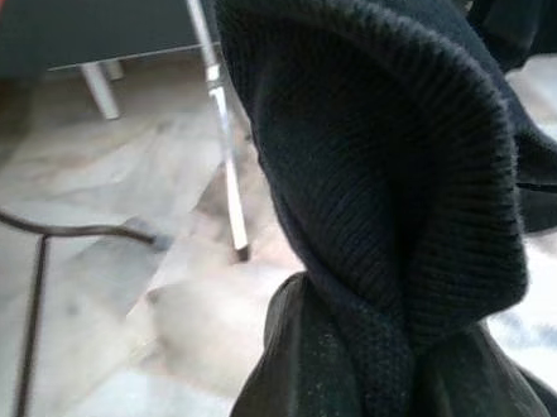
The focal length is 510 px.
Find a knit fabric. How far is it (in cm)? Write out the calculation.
Position in the image: (383, 128)
Endpoints: (300, 256), (516, 194)
Apparent span = sqrt((516 - 300)^2 + (256 - 194)^2) = 225 px
Actual span: about 2.9 cm
Depth = focal length * actual span / apparent span = 510 * 2.9 / 225 = 6.6 cm
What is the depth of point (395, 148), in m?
0.065
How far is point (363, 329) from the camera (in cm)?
6.2
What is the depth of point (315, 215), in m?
0.067
